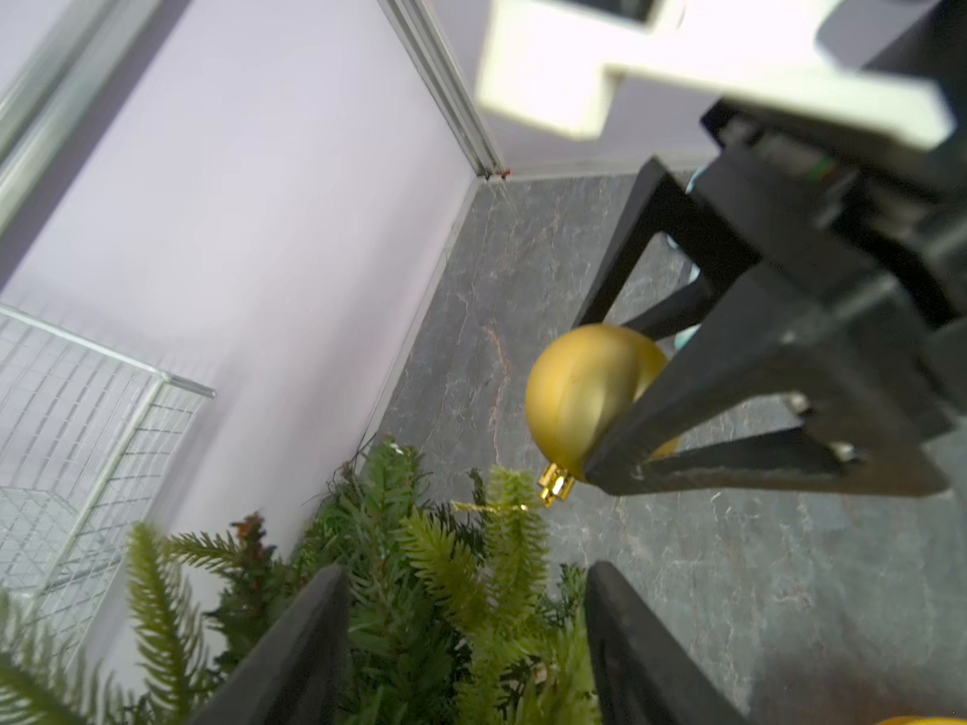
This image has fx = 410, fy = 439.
- end effector to the gold ornament at (596, 368) axial: 5 centimeters
- the gold ornament at (596, 368) lateral offset from the fingertips: 4 centimeters right
- Fingers up or down in cam image for the gold ornament at (596, 368): up
